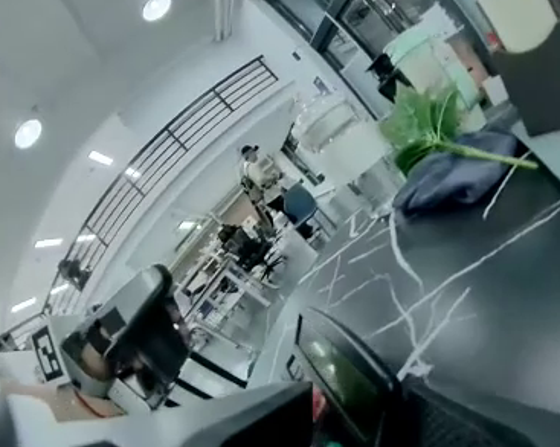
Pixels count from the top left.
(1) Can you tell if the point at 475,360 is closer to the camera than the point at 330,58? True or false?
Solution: True
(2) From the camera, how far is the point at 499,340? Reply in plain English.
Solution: The image puts the point at 499,340 at a depth of 0.06m.
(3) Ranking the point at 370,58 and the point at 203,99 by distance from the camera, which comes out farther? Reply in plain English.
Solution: Of the pair the point at 370,58 and the point at 203,99, the one farther out is the point at 203,99.
